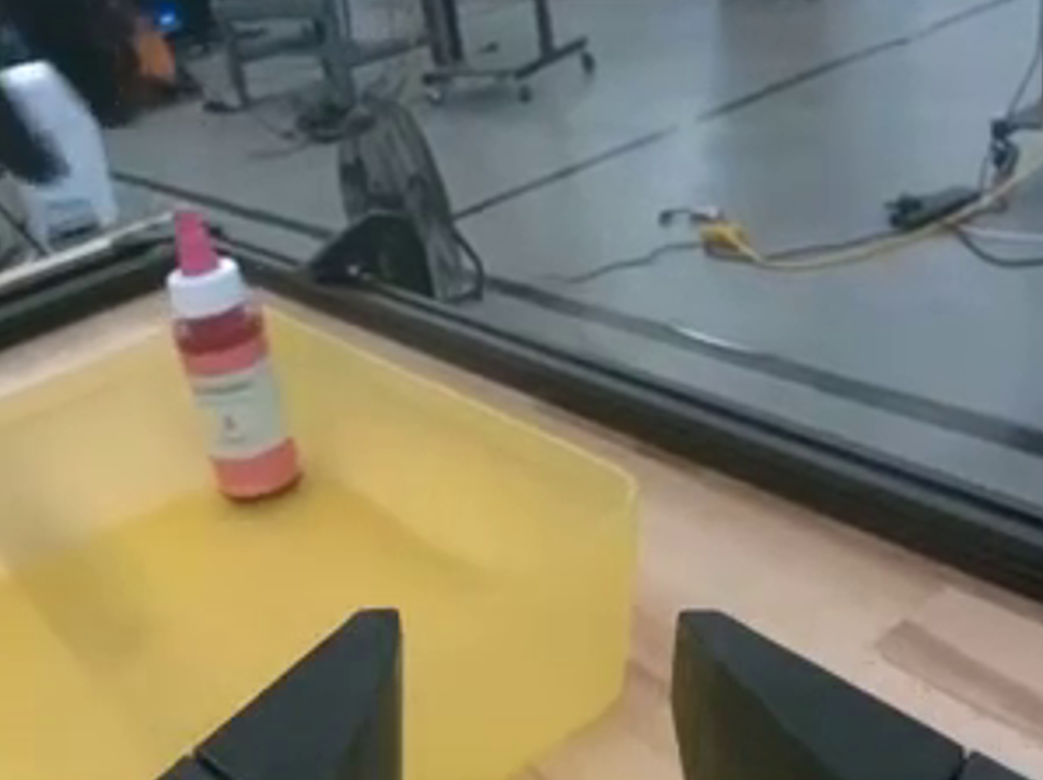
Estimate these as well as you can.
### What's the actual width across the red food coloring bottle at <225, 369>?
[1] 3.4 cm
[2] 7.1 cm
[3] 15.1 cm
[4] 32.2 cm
[1]

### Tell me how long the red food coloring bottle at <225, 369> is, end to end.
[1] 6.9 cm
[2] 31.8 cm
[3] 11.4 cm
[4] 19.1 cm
[3]

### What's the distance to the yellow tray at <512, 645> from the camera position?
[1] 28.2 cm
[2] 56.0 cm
[1]

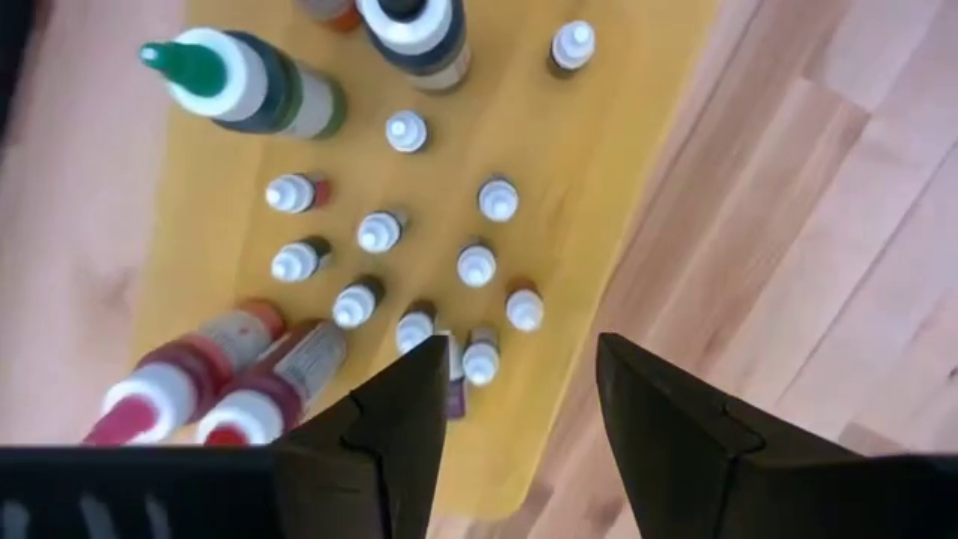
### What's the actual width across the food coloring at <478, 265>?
1.8 cm

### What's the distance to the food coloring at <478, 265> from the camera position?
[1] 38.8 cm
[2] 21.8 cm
[2]

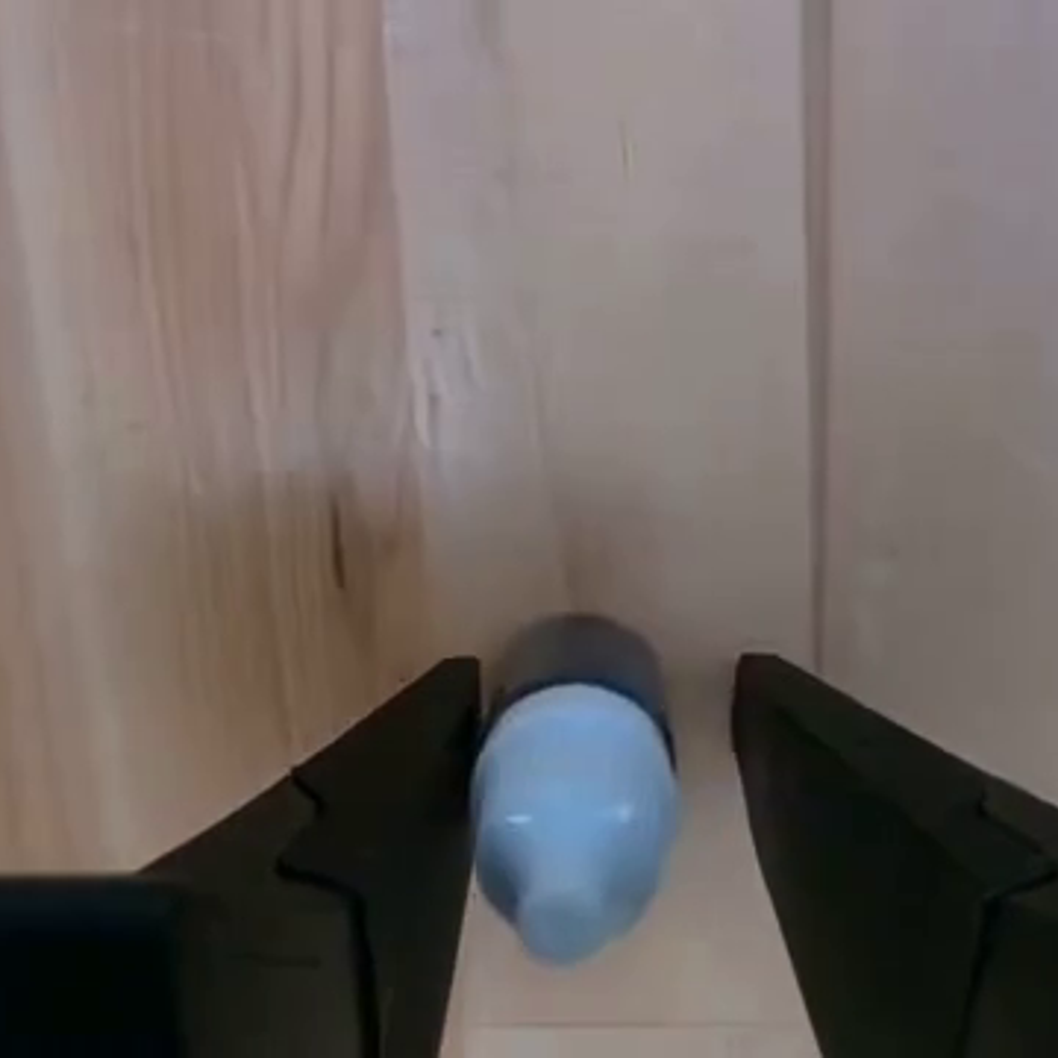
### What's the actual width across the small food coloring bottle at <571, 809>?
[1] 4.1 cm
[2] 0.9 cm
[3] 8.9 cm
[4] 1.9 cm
[4]

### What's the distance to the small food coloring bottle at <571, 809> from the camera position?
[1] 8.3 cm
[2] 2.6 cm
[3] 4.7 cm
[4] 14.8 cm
[1]

